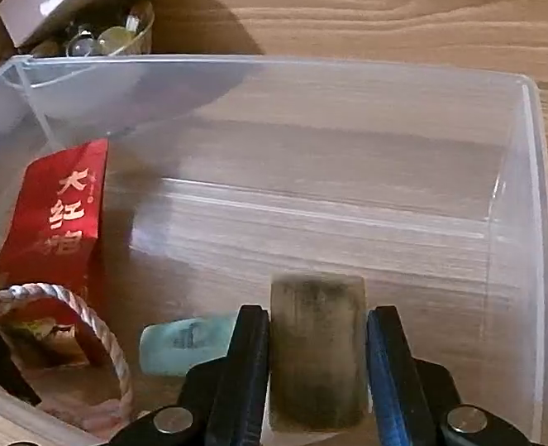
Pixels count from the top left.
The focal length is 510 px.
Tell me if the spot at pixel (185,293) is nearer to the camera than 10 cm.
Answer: no
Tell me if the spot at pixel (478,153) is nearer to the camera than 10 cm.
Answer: no
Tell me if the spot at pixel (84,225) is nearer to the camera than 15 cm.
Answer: no
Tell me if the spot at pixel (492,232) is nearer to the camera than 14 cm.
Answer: no
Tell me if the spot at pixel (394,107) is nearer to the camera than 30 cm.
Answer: yes
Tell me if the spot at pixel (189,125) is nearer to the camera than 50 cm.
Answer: yes
